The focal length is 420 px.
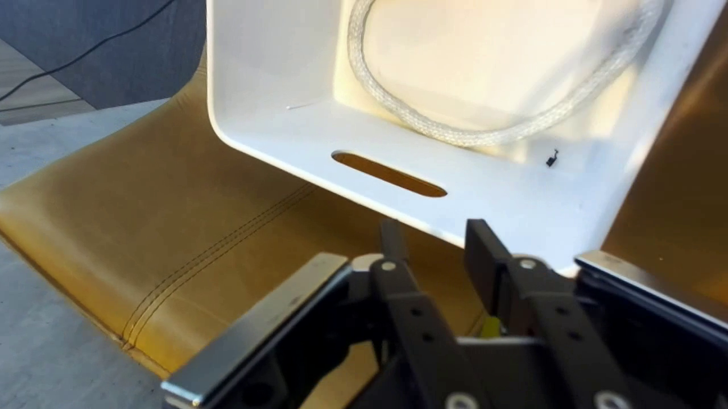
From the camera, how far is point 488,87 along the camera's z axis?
0.371m

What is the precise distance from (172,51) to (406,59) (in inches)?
53.66

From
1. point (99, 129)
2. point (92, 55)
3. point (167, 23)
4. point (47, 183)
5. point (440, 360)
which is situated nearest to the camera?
point (440, 360)

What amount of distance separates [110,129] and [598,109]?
0.667 meters

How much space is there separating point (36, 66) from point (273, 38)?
81.33 inches

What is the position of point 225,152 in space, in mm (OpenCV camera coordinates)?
(-134, -51, 404)

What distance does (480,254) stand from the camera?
0.145m

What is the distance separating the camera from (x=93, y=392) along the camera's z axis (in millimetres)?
325

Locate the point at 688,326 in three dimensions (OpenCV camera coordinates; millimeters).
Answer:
(79, 30, 101)

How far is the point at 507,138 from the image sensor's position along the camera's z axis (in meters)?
0.362

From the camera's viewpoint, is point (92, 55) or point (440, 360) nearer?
point (440, 360)

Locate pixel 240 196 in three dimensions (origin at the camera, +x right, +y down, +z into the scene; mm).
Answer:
(-110, -8, 371)

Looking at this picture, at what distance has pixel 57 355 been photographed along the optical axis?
341 millimetres

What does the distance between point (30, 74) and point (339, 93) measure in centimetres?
197.3

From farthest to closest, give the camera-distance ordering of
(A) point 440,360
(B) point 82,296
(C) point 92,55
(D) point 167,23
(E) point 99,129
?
(C) point 92,55
(D) point 167,23
(E) point 99,129
(B) point 82,296
(A) point 440,360

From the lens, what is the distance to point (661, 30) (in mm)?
291

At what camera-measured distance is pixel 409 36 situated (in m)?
0.386

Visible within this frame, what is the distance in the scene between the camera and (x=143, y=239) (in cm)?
31.9

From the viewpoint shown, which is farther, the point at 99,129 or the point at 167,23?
the point at 167,23

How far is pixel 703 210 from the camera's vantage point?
331mm

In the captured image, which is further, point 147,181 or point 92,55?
point 92,55

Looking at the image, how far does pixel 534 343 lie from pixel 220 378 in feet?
0.220

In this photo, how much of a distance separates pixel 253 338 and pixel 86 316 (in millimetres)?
264
